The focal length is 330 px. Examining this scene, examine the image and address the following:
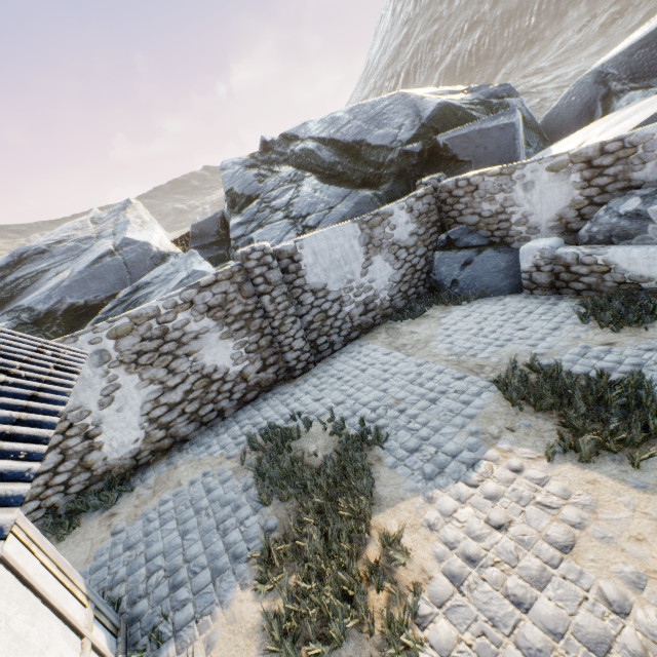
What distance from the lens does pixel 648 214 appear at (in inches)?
235

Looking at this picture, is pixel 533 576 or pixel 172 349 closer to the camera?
pixel 533 576

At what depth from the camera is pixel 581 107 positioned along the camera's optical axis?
13477 mm

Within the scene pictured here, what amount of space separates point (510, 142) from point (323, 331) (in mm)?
8392

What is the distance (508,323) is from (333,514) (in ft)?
18.1

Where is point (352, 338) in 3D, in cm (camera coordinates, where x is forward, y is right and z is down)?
(888, 65, 26)

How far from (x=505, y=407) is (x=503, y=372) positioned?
3.10ft

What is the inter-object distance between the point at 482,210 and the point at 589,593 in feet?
27.5

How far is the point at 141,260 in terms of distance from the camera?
563 inches

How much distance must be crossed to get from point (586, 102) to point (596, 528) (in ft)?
55.6

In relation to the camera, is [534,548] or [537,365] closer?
[534,548]

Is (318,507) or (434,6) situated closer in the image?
(318,507)

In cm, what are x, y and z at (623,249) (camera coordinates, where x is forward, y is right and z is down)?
(638, 573, -152)

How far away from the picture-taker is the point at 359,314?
350 inches

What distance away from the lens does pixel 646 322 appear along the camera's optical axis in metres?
5.66

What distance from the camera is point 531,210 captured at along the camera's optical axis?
7.99m

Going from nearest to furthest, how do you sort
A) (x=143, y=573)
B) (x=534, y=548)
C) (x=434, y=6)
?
(x=534, y=548)
(x=143, y=573)
(x=434, y=6)

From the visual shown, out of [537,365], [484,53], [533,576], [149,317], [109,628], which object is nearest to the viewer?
[533,576]

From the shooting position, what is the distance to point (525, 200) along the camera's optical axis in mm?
7992

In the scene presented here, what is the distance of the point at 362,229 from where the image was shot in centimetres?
854

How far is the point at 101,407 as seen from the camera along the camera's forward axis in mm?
6141

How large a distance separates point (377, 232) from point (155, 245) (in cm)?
1105

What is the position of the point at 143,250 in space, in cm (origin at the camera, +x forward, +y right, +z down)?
(1449, -817, -342)
